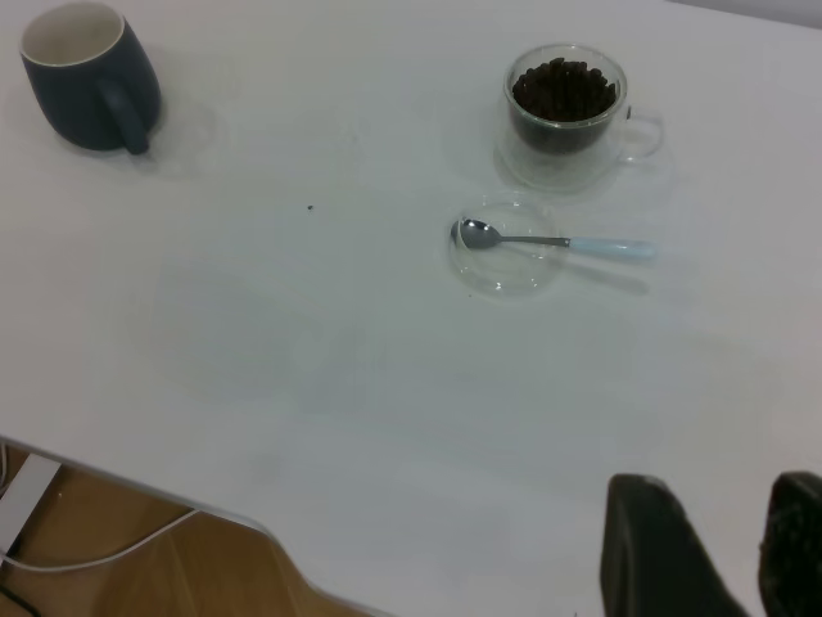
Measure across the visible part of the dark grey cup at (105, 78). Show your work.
Physical size ≈ 8.8 cm
Edge pixels: (40, 106), (148, 60)
Size in the image = √((148 - 40)² + (106 - 60)²) = 117 px
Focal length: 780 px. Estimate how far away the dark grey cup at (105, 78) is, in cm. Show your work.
Distance = focal length · physical size / size in the image = 780 · 8.8 / 117 = 58.7 cm
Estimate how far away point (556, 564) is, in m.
0.454
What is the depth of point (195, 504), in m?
0.482
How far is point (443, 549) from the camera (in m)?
0.461
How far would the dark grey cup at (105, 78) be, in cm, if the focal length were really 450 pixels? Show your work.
Distance = focal length · physical size / size in the image = 450 · 8.8 / 117 = 33.8 cm
